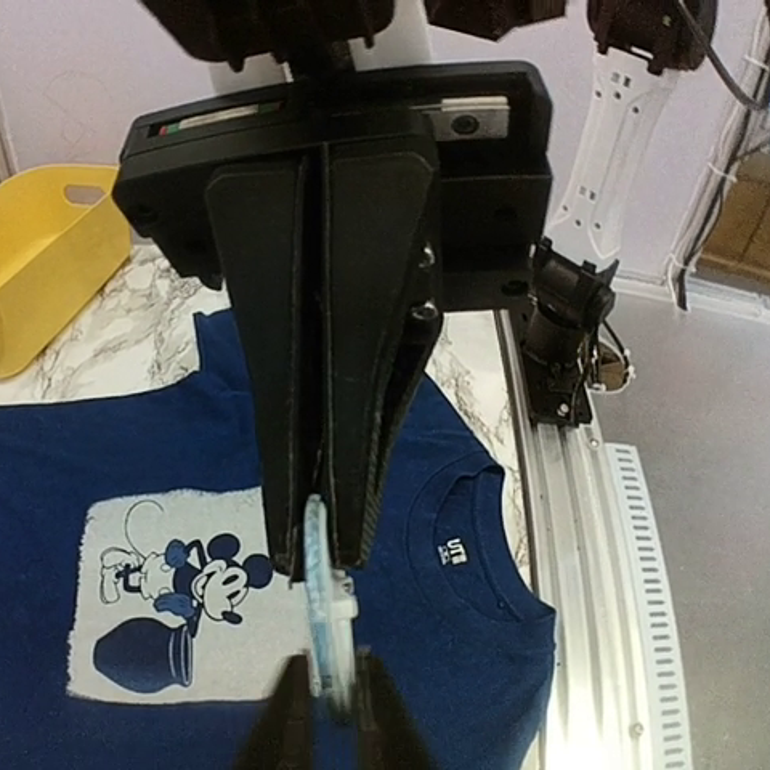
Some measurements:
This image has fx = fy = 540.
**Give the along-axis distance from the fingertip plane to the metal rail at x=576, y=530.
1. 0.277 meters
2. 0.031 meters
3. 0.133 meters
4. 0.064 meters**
1

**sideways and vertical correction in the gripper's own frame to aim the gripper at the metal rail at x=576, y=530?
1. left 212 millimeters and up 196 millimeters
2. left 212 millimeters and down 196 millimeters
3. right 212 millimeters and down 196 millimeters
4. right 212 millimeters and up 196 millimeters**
3

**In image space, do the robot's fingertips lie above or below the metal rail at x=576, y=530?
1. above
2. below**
2

